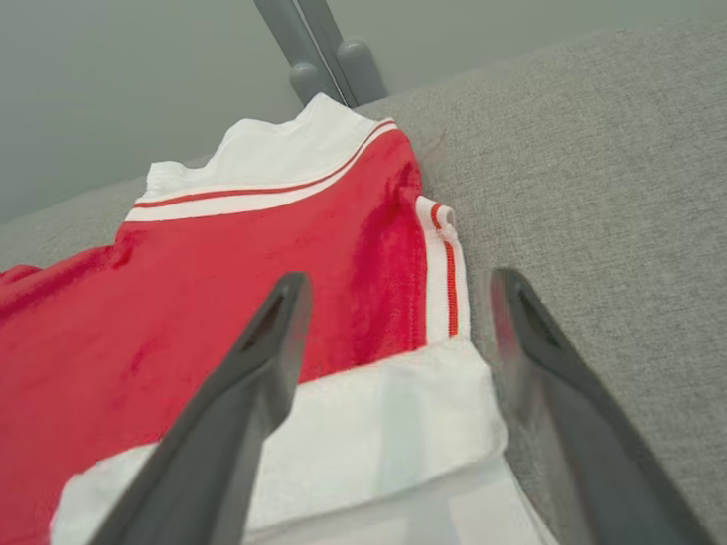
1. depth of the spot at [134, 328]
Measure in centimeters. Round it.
23 centimeters, roughly.
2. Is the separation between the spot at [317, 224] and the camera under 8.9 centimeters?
No
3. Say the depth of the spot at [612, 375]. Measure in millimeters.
I'd estimate 147 millimeters.
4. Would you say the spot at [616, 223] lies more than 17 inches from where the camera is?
No
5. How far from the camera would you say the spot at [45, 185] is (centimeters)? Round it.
Its depth is about 69 centimeters.
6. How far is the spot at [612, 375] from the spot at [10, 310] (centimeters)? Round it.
It's about 29 centimeters.
